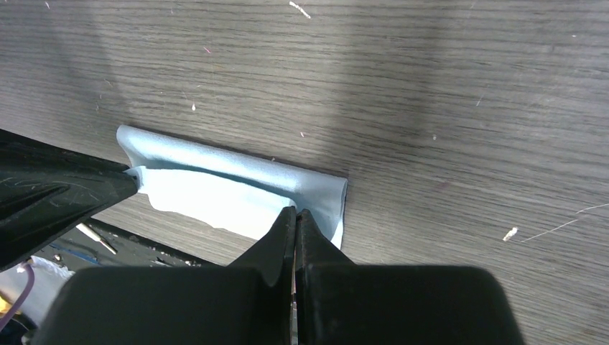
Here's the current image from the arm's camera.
Which object has the greater depth, the surface at column 365, row 312 or the surface at column 266, row 38?
[A] the surface at column 365, row 312
[B] the surface at column 266, row 38
Answer: B
Along the viewing direction, how far away is the surface at column 581, row 98?
[A] 0.280 m
[B] 0.479 m
[C] 0.096 m
[D] 0.164 m
Answer: C
what is distance of the surface at column 374, row 323 to the camera
[A] 0.065 m
[B] 0.014 m
[C] 0.031 m
Answer: C
Guess how far the surface at column 497, row 151 is from the lens.
[A] 0.381 m
[B] 0.114 m
[C] 0.062 m
[D] 0.208 m
Answer: B
Depth-wise, the surface at column 17, row 26 or the surface at column 355, row 37: which comes first?
[A] the surface at column 17, row 26
[B] the surface at column 355, row 37
Answer: B
I need the actual distance from the surface at column 374, row 323 to the surface at column 266, row 38, not the on-screen one.
[A] 1.169 m
[B] 0.120 m
[C] 0.256 m
[D] 0.547 m
Answer: B
